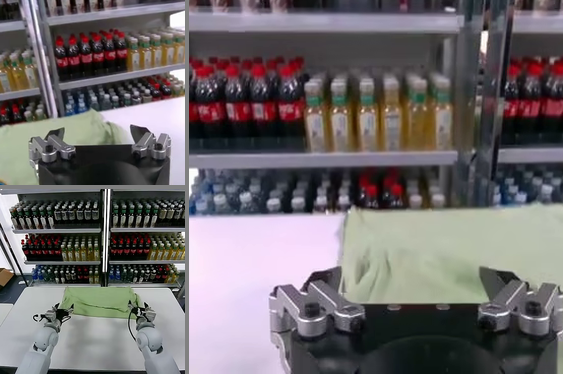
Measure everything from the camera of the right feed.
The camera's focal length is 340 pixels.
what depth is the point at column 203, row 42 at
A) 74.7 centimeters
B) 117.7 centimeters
B) 117.7 centimeters
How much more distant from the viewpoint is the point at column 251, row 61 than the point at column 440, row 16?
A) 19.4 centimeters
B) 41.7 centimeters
A) 19.4 centimeters
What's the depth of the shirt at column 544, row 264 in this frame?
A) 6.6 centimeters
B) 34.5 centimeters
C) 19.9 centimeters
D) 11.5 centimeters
B) 34.5 centimeters
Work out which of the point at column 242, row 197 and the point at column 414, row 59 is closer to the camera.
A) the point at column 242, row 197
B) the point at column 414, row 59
A) the point at column 242, row 197
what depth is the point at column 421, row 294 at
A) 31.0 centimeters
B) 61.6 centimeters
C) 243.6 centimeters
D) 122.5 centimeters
A) 31.0 centimeters
